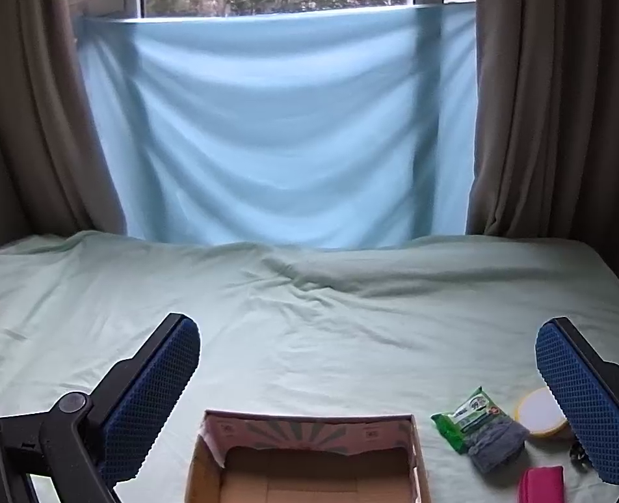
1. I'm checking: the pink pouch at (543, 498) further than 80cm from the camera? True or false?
false
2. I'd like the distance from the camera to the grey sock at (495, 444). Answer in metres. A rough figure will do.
0.49m
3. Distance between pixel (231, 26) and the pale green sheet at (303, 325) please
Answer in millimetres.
814mm
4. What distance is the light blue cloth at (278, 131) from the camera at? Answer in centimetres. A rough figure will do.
112cm
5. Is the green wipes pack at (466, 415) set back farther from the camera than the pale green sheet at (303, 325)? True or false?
false
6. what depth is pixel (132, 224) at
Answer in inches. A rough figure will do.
54in
